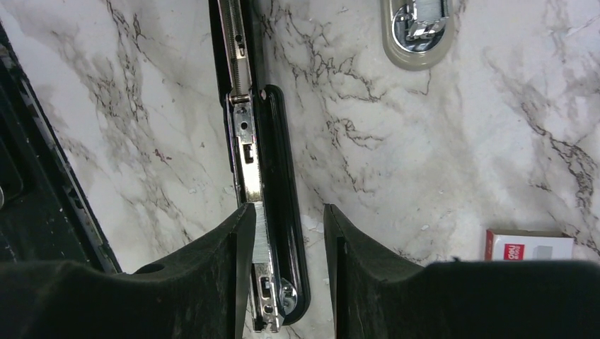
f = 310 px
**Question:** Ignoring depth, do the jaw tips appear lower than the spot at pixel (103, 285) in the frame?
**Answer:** no

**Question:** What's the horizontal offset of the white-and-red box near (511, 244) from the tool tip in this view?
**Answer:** right by 121 millimeters

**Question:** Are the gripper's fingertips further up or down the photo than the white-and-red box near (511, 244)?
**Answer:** up

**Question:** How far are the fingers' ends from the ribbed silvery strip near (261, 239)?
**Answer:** approximately 39 millimeters

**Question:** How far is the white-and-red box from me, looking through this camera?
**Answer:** approximately 168 millimeters

